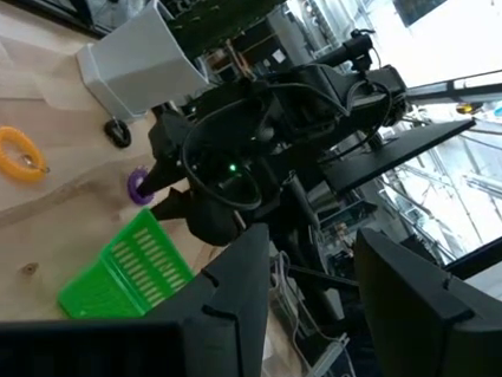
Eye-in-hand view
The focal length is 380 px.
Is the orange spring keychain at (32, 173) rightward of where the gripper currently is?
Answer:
No.
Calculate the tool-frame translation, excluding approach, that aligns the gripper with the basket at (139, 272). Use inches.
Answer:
Move 6 inches to the left and 7 inches down.
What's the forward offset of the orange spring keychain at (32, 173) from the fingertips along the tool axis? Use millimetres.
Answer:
About 223 millimetres.
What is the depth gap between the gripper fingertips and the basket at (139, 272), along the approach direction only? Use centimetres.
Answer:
About 24 centimetres, forward only.
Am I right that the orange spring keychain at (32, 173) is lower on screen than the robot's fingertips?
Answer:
No.
